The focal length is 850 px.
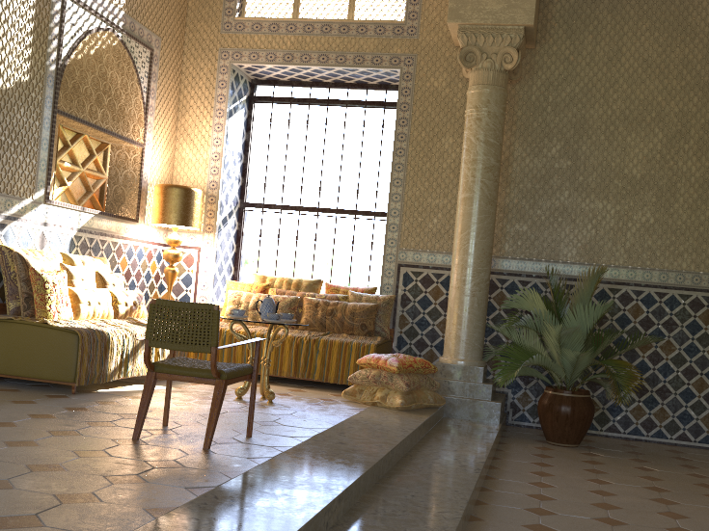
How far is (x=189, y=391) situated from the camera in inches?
417

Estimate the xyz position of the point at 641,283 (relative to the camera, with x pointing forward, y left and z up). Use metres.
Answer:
(12.50, -4.22, -0.27)

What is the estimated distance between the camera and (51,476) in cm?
564

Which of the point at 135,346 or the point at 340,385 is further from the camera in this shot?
the point at 340,385

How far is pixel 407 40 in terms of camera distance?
13.5 metres

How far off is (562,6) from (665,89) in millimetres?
1971

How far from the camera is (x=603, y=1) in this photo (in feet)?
42.2

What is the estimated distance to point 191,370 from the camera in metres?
7.32

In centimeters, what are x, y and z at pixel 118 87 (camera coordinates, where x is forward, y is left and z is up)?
(1233, 336, 253)

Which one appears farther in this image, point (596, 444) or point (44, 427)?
point (596, 444)

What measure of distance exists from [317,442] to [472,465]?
1.62m

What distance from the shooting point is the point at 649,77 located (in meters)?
12.6

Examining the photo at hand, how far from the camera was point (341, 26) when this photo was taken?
13737 mm

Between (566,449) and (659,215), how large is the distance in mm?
3857

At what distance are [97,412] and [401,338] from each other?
586 centimetres

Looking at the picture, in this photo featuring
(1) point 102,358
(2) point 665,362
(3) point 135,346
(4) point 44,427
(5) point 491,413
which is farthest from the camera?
(2) point 665,362

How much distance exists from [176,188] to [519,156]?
522cm

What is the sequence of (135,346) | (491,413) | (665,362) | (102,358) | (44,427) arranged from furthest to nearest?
1. (665,362)
2. (491,413)
3. (135,346)
4. (102,358)
5. (44,427)

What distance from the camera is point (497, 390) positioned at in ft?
42.2

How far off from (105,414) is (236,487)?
117 inches

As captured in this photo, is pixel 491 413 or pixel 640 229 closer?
pixel 491 413

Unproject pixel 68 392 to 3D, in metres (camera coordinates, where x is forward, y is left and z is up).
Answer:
(9.55, 3.21, -1.43)

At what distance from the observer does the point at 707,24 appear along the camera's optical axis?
41.0ft
